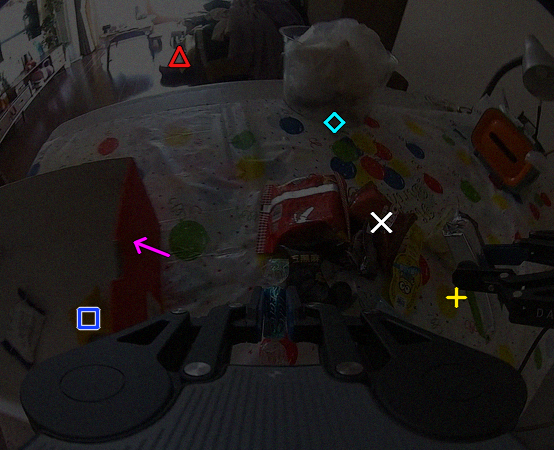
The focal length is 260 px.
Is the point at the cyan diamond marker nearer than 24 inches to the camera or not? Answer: yes
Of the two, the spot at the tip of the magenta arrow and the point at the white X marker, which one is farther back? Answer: the point at the white X marker
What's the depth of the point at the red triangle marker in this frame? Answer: 84.8 inches
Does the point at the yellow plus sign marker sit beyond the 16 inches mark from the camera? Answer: no
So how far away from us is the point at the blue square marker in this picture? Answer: 7.4 inches
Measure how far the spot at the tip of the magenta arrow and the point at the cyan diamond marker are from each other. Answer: 16.0 inches
